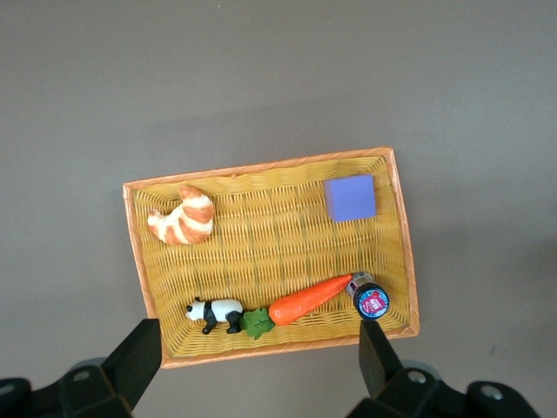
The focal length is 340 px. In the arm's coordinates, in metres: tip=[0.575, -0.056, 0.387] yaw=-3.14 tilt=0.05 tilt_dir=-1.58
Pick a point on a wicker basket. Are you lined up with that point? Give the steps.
Wicker basket: pixel (273, 244)
Spot straight below the gripper: (275, 241)
Offset right in the picture: about -0.003 m
Offset up in the picture: about -0.005 m
Picture right, in the arm's axes = (cos(yaw), sin(yaw)) = (cos(-3.14), sin(-3.14)) = (-1.000, -0.002)
Picture up, in the arm's axes = (-sin(yaw), cos(yaw)) = (0.002, -1.000)
Move = offset right * picture right + offset up * picture up = -0.003 * (-1.000, -0.002) + (-0.005) * (0.002, -1.000) = (0.003, 0.005) m
Target = tip + move = (0.575, -0.056) + (0.003, 0.005) = (0.578, -0.051) m
Distance to move = sqrt(0.003^2 + 0.005^2) = 0.006 m
Lined up (within 0.02 m)? 0.006 < 0.02, so yes
